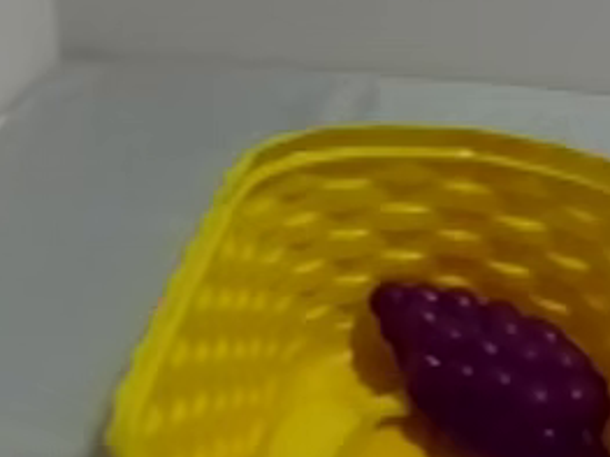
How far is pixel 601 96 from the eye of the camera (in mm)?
672

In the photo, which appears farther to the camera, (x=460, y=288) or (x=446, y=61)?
(x=446, y=61)

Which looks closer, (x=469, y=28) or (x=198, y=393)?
(x=198, y=393)

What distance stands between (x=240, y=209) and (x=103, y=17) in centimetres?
44.6

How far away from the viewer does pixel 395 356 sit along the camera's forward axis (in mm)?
393

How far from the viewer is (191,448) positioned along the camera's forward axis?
29.6 cm

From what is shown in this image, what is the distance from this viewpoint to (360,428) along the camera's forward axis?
373 mm

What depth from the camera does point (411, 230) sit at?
0.403 metres

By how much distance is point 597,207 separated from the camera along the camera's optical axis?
367 mm

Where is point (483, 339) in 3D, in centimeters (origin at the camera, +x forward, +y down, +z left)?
(36.7, 4.6, -7.4)

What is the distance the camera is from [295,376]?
39.1cm

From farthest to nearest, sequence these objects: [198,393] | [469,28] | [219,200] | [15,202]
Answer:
1. [469,28]
2. [15,202]
3. [219,200]
4. [198,393]

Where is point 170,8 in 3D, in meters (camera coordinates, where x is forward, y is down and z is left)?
(0.733, -0.185, 0.113)

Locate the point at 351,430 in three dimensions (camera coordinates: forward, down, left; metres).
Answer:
(0.371, 0.085, -0.019)

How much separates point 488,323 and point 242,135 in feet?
0.977

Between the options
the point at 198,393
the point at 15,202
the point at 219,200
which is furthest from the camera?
the point at 15,202

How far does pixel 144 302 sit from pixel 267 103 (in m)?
0.246

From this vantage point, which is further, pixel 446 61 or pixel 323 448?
pixel 446 61

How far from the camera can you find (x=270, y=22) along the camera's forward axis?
0.719 m

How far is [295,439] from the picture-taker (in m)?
0.361

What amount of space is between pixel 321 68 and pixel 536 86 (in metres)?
0.173

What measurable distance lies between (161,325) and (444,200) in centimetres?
15.5

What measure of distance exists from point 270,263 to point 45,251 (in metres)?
0.192
